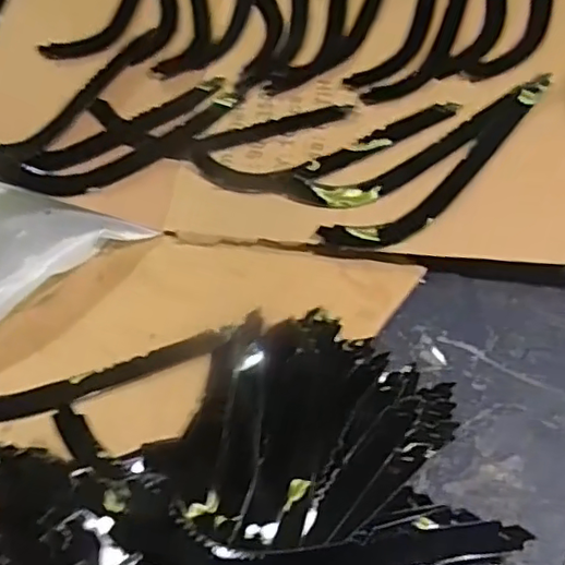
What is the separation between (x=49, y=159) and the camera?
504mm

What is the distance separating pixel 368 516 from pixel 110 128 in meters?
0.365

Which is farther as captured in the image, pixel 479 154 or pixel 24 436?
pixel 479 154

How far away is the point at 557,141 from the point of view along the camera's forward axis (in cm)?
50.8

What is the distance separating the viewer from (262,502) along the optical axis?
0.323 meters

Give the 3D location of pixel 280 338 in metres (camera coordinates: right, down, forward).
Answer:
(-0.001, 0.037, 0.427)

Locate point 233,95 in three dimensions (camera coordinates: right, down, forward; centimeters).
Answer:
(-4.2, -15.7, 56.8)

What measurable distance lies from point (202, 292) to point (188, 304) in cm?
1.4

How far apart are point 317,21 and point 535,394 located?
0.377 metres

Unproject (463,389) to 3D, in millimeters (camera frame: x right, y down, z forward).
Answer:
(116, 70, 425)

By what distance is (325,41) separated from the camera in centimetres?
59.3

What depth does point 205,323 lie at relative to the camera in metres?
0.452

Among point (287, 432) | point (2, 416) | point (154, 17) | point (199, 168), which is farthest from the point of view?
point (154, 17)

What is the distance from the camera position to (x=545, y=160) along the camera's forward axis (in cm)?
50.1

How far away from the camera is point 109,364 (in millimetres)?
433

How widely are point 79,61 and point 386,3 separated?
27.4 cm

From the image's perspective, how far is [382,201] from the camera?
1.653ft

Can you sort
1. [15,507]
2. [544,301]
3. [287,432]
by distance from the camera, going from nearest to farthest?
1. [15,507]
2. [287,432]
3. [544,301]

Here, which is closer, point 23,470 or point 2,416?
point 23,470

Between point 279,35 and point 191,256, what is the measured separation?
0.784 ft

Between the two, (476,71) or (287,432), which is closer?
(287,432)

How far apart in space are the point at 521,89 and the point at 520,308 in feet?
0.574

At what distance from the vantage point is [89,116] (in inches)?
21.03
